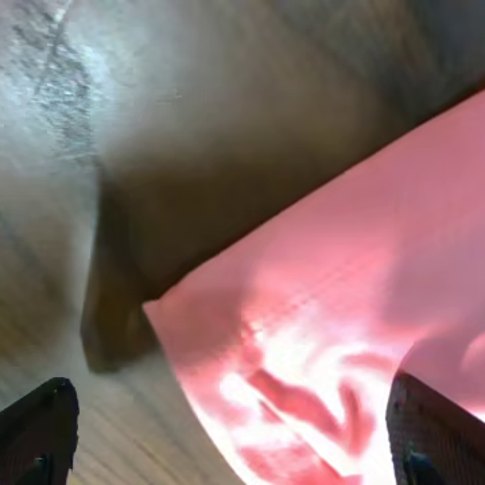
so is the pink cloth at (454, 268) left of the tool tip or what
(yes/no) No.
